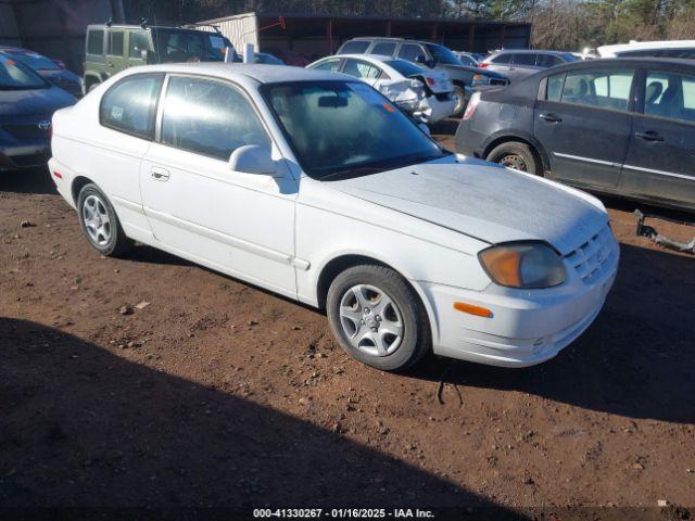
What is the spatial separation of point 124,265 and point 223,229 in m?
1.52

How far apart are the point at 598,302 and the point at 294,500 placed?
6.83 feet

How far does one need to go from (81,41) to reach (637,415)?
2474 cm

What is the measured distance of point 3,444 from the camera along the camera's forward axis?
2.79 m

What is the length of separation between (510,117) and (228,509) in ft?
18.3

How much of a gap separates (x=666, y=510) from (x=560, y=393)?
87cm

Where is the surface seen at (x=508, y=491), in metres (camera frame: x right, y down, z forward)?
(0.72, 1.03, 2.61)

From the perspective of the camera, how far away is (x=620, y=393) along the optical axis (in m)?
3.32

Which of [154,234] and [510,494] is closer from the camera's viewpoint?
[510,494]

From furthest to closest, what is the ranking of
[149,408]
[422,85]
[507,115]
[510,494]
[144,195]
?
[422,85]
[507,115]
[144,195]
[149,408]
[510,494]

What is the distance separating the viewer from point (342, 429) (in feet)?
9.85

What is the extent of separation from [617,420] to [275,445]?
1.80 metres

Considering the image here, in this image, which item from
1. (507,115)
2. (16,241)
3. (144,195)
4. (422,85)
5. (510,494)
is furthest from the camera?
(422,85)

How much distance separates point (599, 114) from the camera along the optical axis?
620 cm

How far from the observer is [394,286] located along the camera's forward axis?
126 inches

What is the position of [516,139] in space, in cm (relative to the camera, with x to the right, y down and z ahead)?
(195, -140, 679)

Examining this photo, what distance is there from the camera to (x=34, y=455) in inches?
107

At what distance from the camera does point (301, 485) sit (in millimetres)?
2604

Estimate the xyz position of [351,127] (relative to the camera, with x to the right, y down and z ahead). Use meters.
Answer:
(0.03, -0.93, 4.08)

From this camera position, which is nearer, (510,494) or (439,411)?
(510,494)

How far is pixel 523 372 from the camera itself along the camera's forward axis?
11.6 feet

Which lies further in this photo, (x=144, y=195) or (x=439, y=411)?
(x=144, y=195)

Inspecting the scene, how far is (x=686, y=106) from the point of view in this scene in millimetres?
5777
